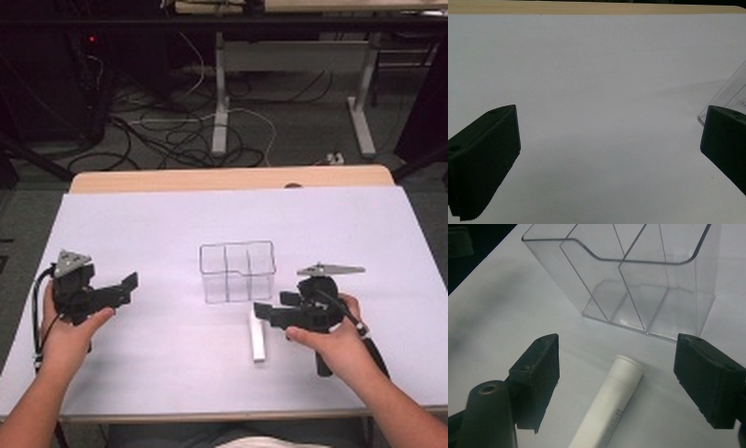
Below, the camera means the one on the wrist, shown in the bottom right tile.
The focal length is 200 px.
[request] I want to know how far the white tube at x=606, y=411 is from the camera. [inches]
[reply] About 5.8 inches from the camera.
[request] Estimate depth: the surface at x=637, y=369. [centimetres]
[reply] Maybe 15.9 centimetres.
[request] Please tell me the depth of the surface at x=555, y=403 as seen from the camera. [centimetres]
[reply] Estimated at 18.8 centimetres.
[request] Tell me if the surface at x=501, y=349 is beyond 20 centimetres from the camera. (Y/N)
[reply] Y
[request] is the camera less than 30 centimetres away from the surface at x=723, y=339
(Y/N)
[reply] Y
